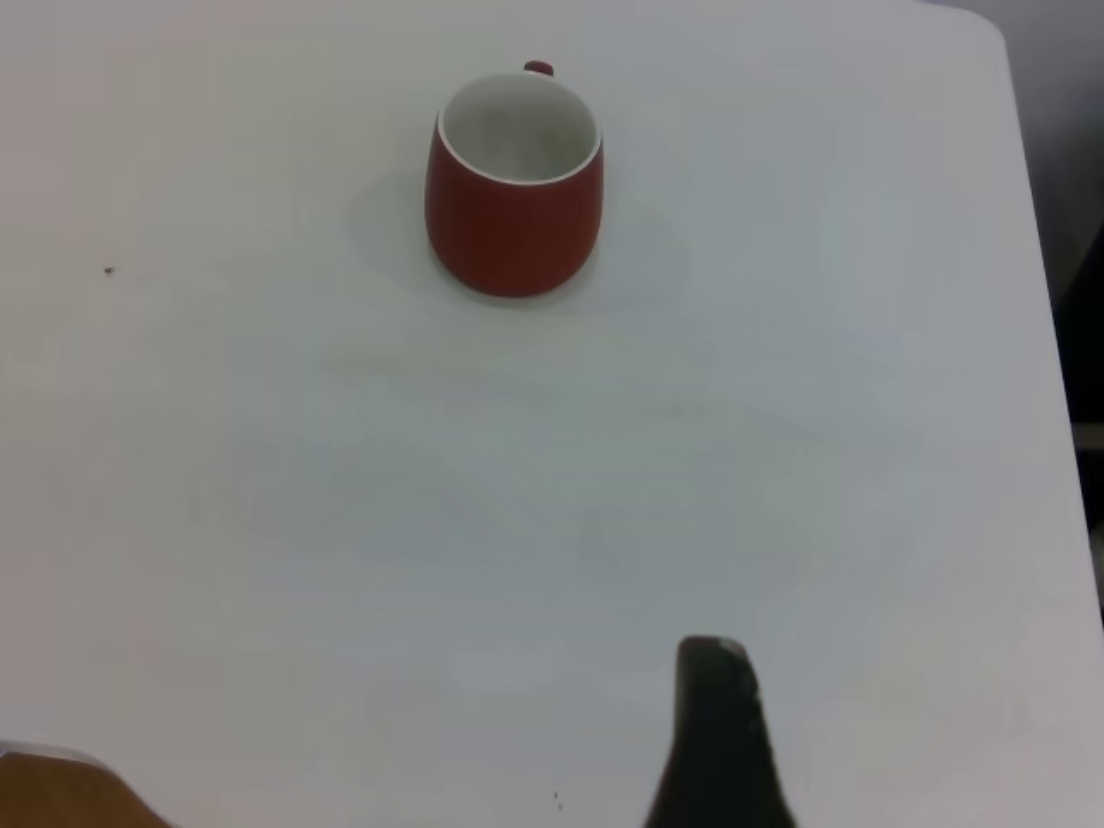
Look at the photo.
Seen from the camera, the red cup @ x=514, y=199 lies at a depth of 20.0 inches.
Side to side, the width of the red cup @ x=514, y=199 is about 3.5 inches.
